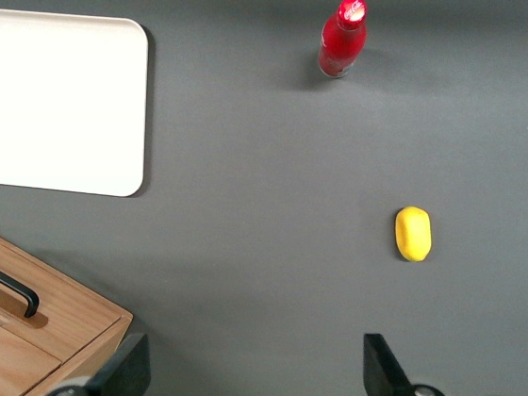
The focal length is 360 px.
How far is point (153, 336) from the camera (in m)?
0.614
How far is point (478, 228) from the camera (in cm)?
55.6
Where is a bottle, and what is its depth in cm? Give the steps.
Location: (344, 31)
Edge pixels: (323, 32), (365, 40)
Span in pixels = sqrt((365 - 323)**2 + (40 - 32)**2) = 43 px
True span ~ 5.0 cm
Distance from the camera = focal length * true span / span in pixels = 360 * 5.0 / 43 = 41.9 cm
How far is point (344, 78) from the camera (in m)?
0.536
